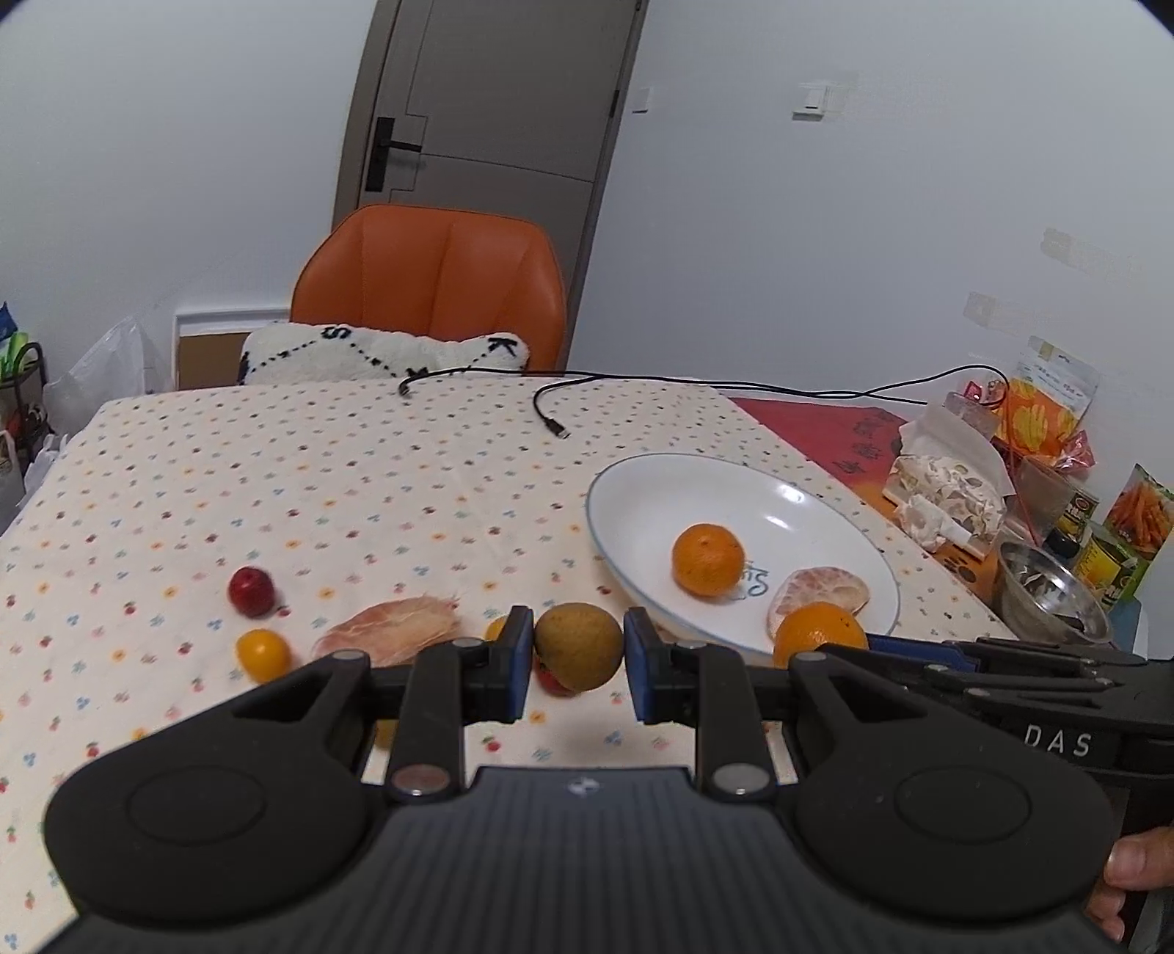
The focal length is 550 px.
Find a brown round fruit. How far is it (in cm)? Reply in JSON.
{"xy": [578, 644], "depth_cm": 13.8}
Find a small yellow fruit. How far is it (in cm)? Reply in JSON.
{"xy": [263, 654], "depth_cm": 19.9}
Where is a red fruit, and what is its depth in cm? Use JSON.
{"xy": [252, 591], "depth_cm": 22.9}
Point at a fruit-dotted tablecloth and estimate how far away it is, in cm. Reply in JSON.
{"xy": [294, 470], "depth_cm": 35.3}
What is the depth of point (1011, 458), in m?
0.513
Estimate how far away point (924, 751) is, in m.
0.057
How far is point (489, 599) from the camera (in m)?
0.290
